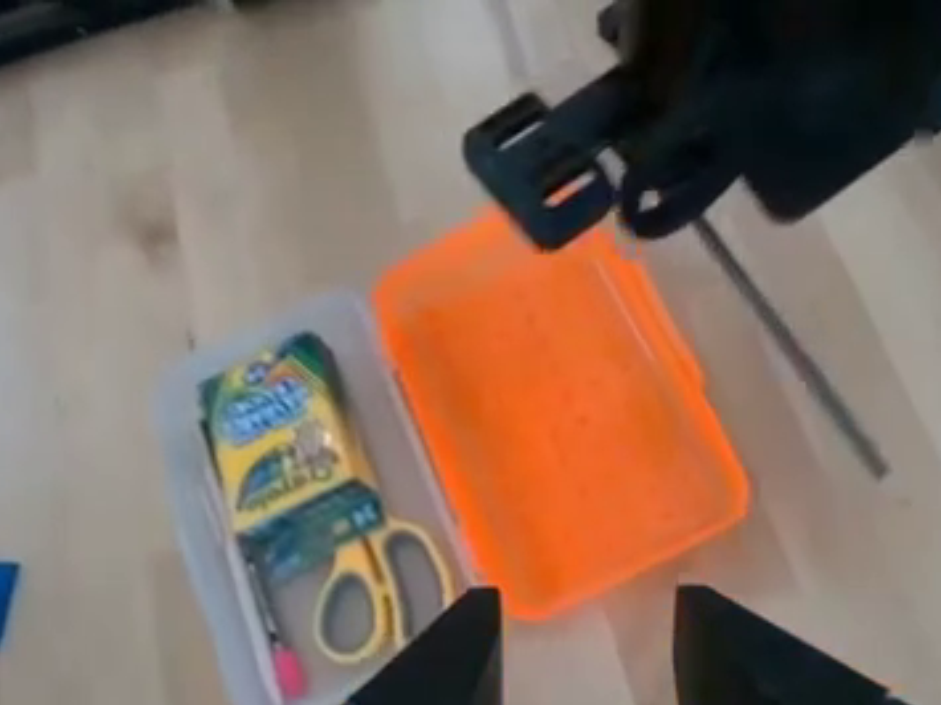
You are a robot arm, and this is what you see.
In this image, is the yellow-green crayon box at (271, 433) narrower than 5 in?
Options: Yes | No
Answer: Yes
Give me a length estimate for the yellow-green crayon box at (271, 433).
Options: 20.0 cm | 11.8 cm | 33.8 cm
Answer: 11.8 cm
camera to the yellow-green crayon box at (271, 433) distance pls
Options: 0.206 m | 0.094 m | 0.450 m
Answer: 0.450 m
